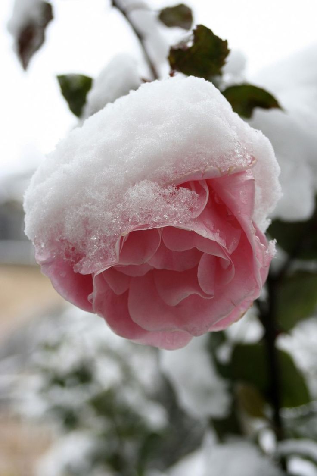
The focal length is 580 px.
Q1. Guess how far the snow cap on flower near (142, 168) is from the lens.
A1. approx. 15.9 cm

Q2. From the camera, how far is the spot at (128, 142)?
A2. approx. 16.6 cm

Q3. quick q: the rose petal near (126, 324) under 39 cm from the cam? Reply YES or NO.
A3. YES

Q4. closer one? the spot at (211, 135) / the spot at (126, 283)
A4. the spot at (211, 135)

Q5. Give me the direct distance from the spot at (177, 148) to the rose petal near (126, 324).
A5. approx. 6.2 cm

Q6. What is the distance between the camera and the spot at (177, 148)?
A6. approx. 16.0 cm

